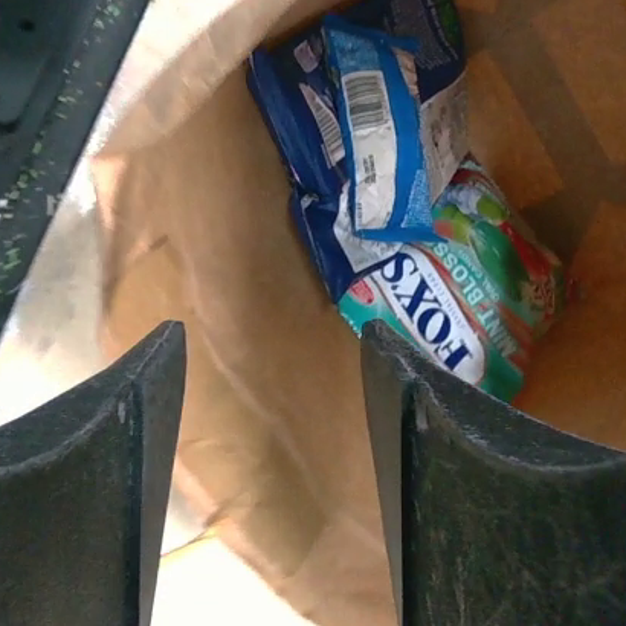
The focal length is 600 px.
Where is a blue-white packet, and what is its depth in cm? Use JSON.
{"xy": [370, 61], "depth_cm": 32.1}
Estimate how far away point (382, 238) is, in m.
0.324
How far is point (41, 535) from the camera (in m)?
0.061
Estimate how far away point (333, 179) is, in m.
0.319
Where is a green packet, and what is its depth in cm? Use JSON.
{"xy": [472, 296], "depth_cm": 35.2}
